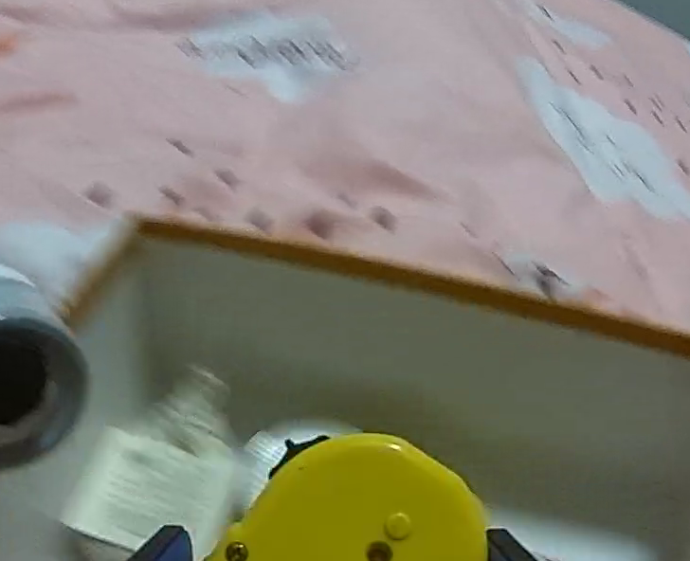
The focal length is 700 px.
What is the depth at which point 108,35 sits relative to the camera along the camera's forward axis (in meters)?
0.63

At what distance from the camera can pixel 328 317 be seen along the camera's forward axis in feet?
1.05

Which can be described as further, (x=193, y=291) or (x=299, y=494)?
(x=193, y=291)

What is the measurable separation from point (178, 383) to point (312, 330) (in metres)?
0.09

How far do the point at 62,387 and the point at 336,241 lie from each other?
291mm

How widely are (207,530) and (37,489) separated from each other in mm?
77

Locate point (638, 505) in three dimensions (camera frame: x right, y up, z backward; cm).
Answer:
(15.2, -11.2, -33.1)

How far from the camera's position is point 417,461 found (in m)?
0.13

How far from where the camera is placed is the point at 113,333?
12.31 inches

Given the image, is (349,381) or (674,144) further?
(674,144)

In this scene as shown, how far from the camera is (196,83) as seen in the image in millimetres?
600

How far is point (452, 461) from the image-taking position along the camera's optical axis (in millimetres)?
352

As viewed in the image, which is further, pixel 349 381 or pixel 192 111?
pixel 192 111

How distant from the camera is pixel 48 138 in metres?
0.44

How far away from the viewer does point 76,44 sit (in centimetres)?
60.3

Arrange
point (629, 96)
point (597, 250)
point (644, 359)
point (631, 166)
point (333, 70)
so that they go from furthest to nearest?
point (629, 96) → point (631, 166) → point (333, 70) → point (597, 250) → point (644, 359)

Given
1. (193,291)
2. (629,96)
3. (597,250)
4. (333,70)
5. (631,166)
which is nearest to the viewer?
(193,291)

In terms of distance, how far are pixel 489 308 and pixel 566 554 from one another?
0.13 meters

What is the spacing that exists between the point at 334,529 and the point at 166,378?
265 millimetres

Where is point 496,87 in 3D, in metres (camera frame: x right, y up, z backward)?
(0.132, 0.173, -0.606)

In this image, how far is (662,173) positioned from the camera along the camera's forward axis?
691 millimetres

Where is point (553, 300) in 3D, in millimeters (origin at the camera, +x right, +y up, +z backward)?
(85, -7, -283)

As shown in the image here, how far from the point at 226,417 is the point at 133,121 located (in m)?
0.26
